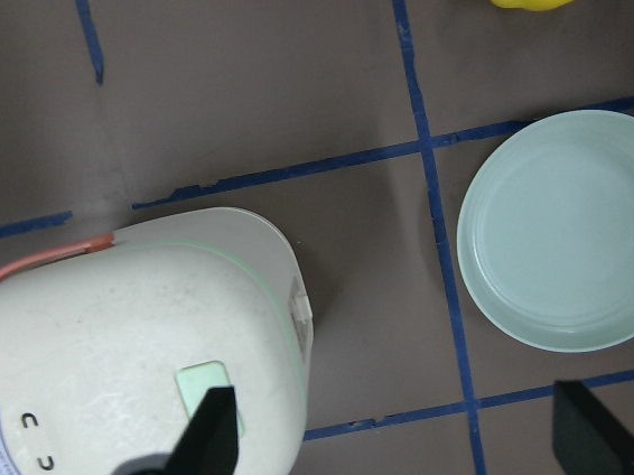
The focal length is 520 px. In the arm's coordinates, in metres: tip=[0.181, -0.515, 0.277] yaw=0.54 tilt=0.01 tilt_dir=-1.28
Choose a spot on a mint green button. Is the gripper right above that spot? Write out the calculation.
Mint green button: pixel (201, 376)
Going straight down, the gripper lands at: (368, 233)
Error right in the picture ≈ -0.091 m
Error up in the picture ≈ -0.040 m
Picture right, in the arm's axes = (cos(yaw), sin(yaw)) = (cos(0.54), sin(0.54)) = (0.858, 0.514)
Picture up, in the arm's axes = (-sin(yaw), cos(yaw)) = (-0.514, 0.858)
Move = error right × picture right + error up × picture up = -0.091 × (0.858, 0.514) + (-0.040) × (-0.514, 0.858) = (-0.058, -0.081) m
Target = tip + move = (0.181, -0.515) + (-0.058, -0.081) = (0.123, -0.596) m
Length of the move = √((-0.058)² + (-0.081)²) = 0.100 m
Lined up (within 0.02 m)? 0.100 ≥ 0.02, so no
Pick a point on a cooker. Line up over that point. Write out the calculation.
Cooker: pixel (138, 352)
Going straight down, the gripper lands at: (368, 233)
Error right in the picture ≈ -0.122 m
Error up in the picture ≈ -0.026 m
Picture right, in the arm's axes = (cos(yaw), sin(yaw)) = (cos(0.54), sin(0.54)) = (0.858, 0.514)
Picture up, in the arm's axes = (-sin(yaw), cos(yaw)) = (-0.514, 0.858)
Move = error right × picture right + error up × picture up = -0.122 × (0.858, 0.514) + (-0.026) × (-0.514, 0.858) = (-0.091, -0.085) m
Target = tip + move = (0.181, -0.515) + (-0.091, -0.085) = (0.090, -0.600) m
Length of the move = √((-0.091)² + (-0.085)²) = 0.125 m
Lined up before the move (within 0.02 m)? 0.125 ≥ 0.02, so no
